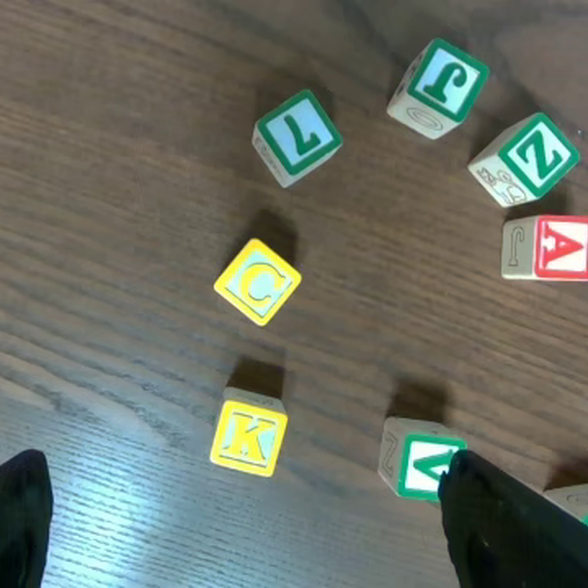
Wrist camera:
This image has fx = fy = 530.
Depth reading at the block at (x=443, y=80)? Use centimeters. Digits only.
24.3
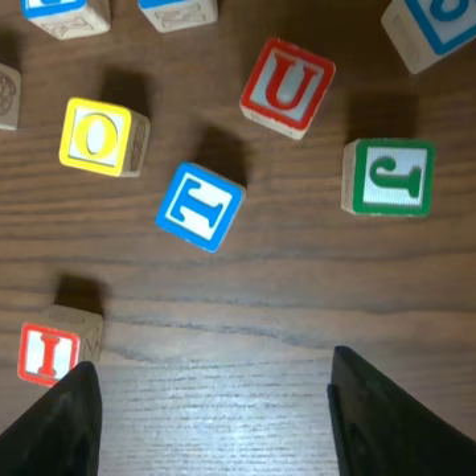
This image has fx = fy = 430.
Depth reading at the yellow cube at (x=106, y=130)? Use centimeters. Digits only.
18.7
